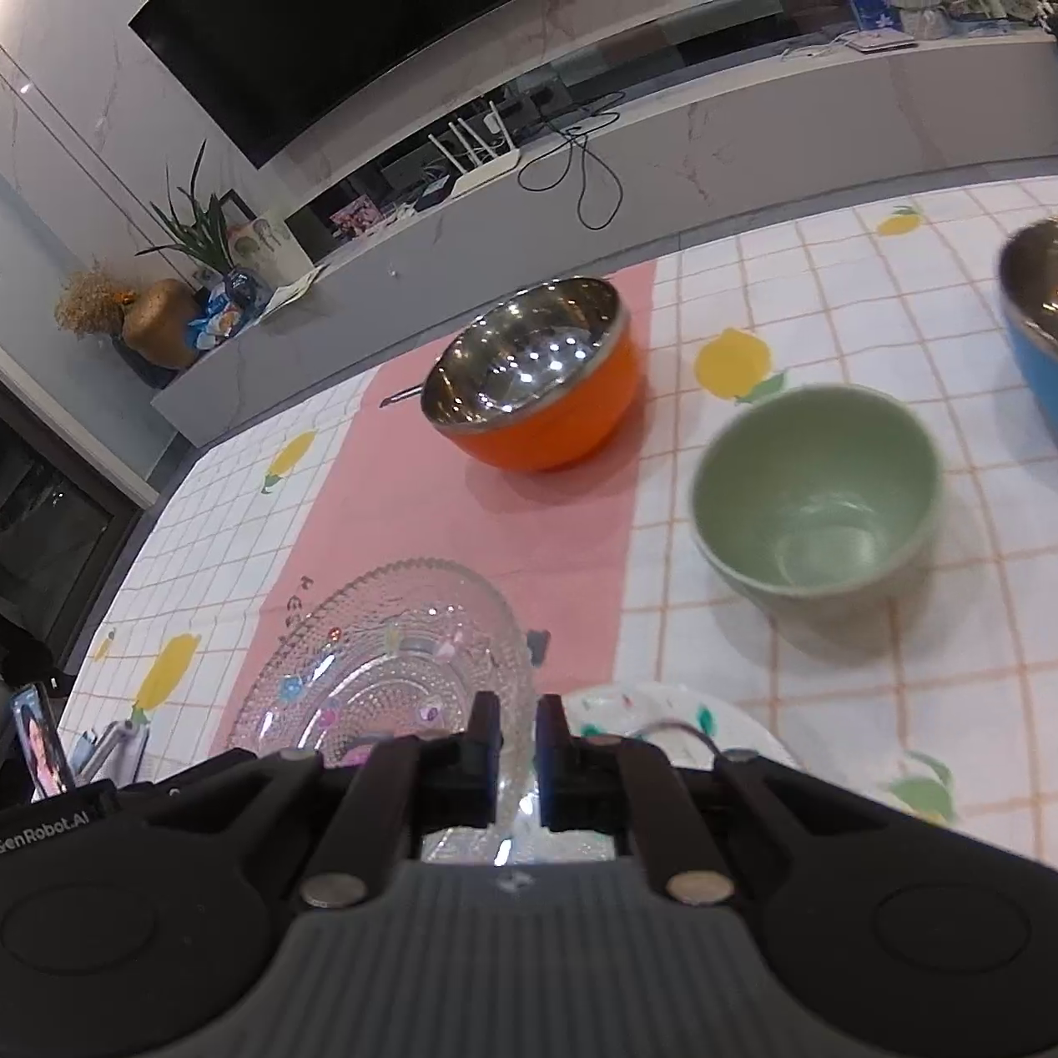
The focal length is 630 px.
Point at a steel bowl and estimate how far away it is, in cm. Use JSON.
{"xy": [525, 367], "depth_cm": 36.8}
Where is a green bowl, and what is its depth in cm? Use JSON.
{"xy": [817, 491], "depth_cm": 24.2}
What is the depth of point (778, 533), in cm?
24.6
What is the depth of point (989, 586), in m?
0.193
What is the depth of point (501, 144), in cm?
137.2
